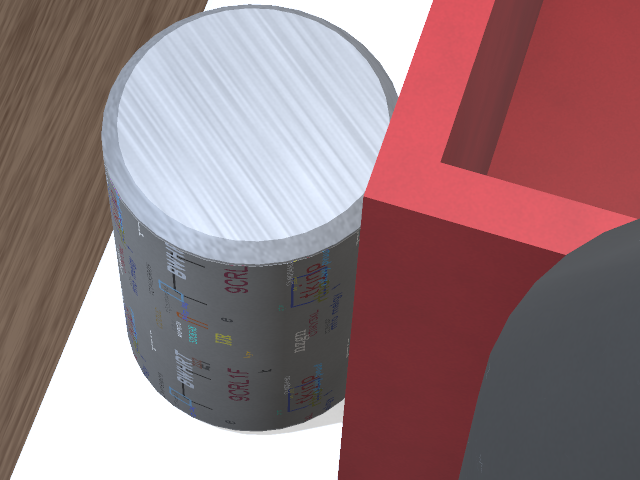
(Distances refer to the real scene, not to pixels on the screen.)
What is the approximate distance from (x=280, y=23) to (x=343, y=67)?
0.020 meters

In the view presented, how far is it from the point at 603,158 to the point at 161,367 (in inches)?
6.04

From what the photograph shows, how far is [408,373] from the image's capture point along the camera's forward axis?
474 mm

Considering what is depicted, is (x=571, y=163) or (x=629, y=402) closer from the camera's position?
(x=629, y=402)

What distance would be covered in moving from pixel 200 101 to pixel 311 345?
7.4 centimetres

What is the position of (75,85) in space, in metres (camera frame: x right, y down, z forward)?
(-0.211, -0.133, 1.736)

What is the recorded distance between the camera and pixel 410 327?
0.452 m

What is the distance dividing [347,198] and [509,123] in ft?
0.479

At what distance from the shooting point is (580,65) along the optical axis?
0.623 meters

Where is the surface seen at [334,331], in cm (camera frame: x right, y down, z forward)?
(0.4, 2.4, 52.2)

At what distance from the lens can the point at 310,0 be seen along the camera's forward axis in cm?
63.8

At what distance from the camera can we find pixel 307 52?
19.58 inches

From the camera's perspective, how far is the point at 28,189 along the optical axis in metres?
1.686

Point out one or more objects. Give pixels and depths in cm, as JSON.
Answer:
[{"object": "can", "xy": [243, 208], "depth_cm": 47.6}]

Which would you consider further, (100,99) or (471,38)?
(100,99)

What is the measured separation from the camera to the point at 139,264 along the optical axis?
1.647 ft

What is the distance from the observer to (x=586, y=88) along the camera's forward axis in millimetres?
619

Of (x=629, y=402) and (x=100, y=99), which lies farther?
(x=100, y=99)
